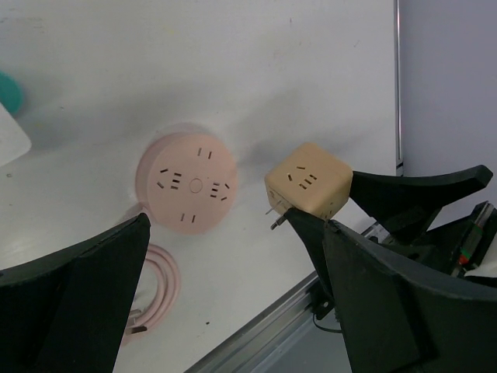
If the pink round socket at (187, 179) were mistakenly moved to exactly where the tan cube adapter at (311, 182) is, would it shift to the left or right?
1: left 2: right
2
Measuring each object's horizontal distance from the right edge of the image, which is farther, the tan cube adapter at (311, 182) or the pink round socket at (187, 179)?
1: the pink round socket 2: the tan cube adapter
1
